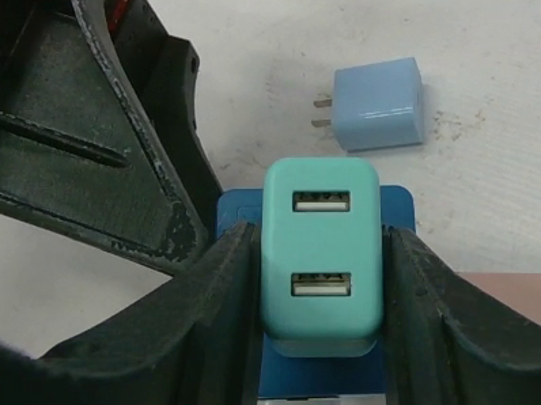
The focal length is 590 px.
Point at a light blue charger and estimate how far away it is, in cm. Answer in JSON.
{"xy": [378, 105], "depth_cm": 29.0}
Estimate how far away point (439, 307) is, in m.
0.089
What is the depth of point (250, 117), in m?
0.349
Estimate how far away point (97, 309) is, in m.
0.314
